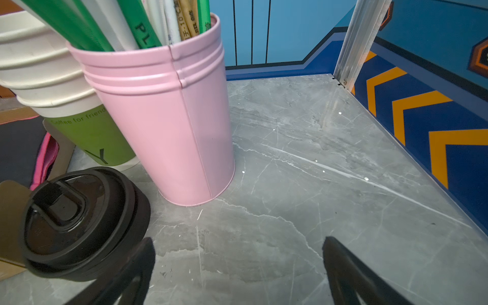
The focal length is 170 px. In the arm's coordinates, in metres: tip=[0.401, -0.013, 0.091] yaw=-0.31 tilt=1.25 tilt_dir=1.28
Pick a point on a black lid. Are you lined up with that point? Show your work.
Black lid: at (79, 224)
Going straight down, the gripper lands at: (243, 279)
Offset right in the picture ≈ -0.135 m
Offset up in the picture ≈ 0.026 m
Picture right, in the arm's axes = (cos(yaw), sin(yaw)) = (cos(-0.31), sin(-0.31)) = (0.952, -0.305)
Picture up, in the arm's axes = (-sin(yaw), cos(yaw)) = (0.305, 0.952)
Move = offset right · picture right + offset up · picture up = -0.135 · (0.952, -0.305) + 0.026 · (0.305, 0.952) = (-0.121, 0.066) m
Goal = tip + move = (0.401, -0.013) + (-0.121, 0.066) = (0.280, 0.053) m
Length of the move = √((-0.121)² + 0.066²) = 0.138 m
Lined up (within 0.02 m)? 0.138 ≥ 0.02, so no
